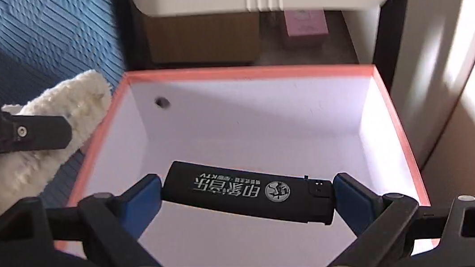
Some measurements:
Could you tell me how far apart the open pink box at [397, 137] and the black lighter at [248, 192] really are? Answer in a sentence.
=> The vector from the open pink box to the black lighter has a length of 23.4 centimetres.
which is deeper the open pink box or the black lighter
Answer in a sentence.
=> Looking at the open pink box and the black lighter, the one further back is the open pink box.
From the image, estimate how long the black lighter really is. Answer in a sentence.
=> A ruler laid along the black lighter would read about 6.5 centimetres.
